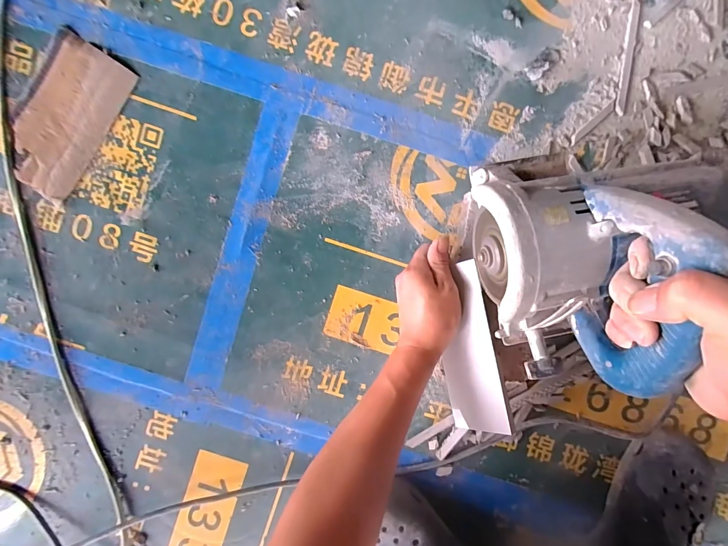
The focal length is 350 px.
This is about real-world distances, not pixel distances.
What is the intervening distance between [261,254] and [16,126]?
13.33 inches

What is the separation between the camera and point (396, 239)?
17.42 inches

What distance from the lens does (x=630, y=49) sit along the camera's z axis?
42.9cm

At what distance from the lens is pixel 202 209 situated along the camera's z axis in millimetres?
442

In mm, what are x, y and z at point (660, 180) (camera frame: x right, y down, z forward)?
(233, -72, 271)

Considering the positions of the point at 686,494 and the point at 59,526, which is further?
the point at 59,526

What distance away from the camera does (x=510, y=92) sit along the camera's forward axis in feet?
1.425

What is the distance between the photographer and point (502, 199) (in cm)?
26.6

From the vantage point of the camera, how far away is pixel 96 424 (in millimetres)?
439

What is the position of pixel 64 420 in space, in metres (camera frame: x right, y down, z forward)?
(-0.376, 0.186, 0.442)

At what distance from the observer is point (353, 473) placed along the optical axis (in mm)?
291

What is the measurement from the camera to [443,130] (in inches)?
17.21

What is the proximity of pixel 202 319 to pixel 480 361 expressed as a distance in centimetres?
33.7

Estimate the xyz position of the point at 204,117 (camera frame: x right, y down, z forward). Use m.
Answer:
(-0.196, -0.191, 0.441)

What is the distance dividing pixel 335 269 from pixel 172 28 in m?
0.351

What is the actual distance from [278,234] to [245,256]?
4.9 cm

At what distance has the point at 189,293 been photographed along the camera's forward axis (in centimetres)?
44.2

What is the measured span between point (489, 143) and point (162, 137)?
404 mm

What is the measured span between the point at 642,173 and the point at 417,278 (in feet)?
0.682
